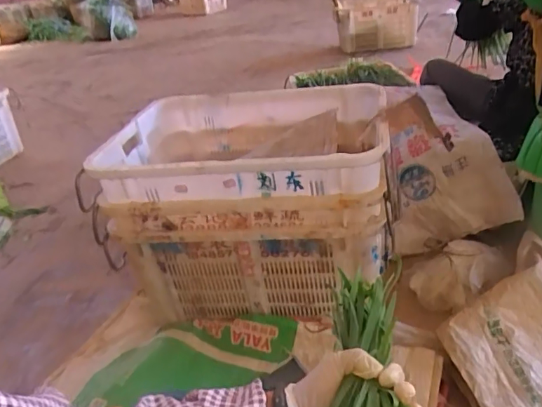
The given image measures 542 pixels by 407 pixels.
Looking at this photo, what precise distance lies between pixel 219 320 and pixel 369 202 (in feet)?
1.72

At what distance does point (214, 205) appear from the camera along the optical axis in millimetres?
1053

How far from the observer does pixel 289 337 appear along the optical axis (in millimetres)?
1196

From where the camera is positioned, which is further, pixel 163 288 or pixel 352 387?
pixel 163 288

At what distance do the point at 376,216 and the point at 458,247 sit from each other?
1.592ft

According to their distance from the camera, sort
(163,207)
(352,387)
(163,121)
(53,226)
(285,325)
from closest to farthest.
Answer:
(352,387) → (163,207) → (285,325) → (163,121) → (53,226)

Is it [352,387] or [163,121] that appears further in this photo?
[163,121]

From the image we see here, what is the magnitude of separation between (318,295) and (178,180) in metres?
0.44

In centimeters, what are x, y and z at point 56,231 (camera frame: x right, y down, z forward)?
(-82.1, 10.6, 193.2)

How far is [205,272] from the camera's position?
1190mm

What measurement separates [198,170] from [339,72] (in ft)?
4.28

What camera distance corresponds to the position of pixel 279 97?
1418 millimetres

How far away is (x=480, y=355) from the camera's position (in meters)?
1.04

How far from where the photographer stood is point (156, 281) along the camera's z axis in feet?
4.13

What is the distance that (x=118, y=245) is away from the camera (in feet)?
3.81

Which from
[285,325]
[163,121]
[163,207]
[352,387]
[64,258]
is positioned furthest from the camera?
[64,258]

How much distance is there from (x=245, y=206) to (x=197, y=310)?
1.228 ft

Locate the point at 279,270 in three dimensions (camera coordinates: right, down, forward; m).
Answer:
(0.022, 0.159, 1.153)

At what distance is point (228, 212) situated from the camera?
1057mm

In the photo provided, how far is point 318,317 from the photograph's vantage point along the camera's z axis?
3.996ft

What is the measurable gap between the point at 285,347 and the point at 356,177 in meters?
0.49

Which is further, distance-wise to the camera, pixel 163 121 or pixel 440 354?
pixel 163 121

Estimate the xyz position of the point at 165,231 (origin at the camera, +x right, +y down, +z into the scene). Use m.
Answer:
(-0.236, 0.063, 1.114)
